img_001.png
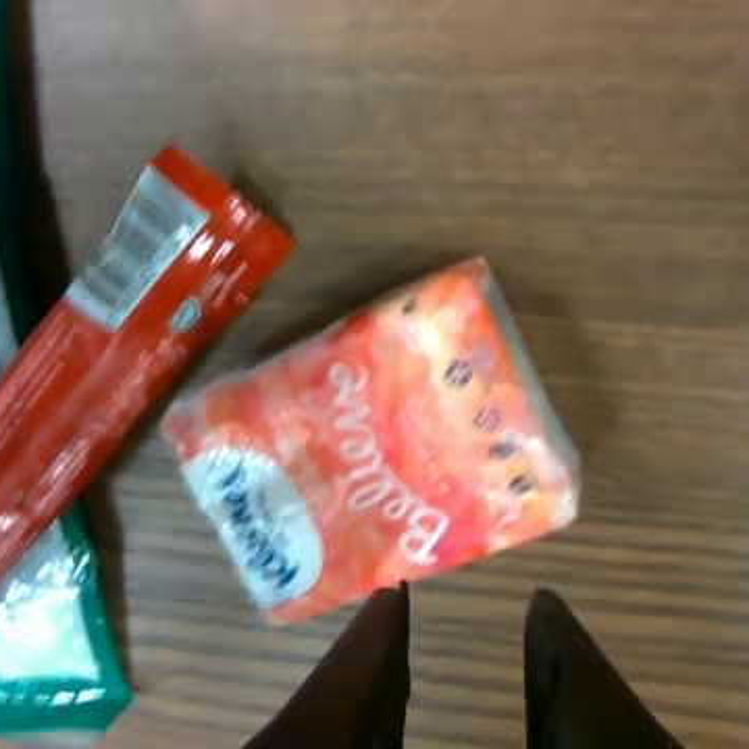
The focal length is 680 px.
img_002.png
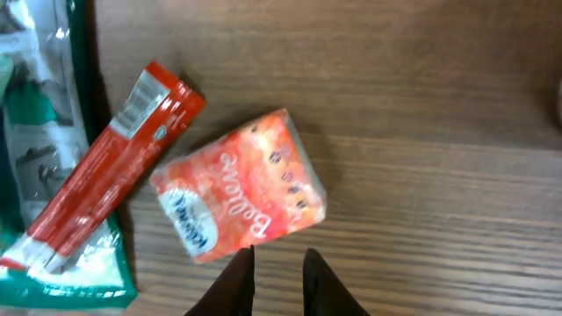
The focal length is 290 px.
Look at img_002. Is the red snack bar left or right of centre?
left

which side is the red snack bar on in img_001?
left

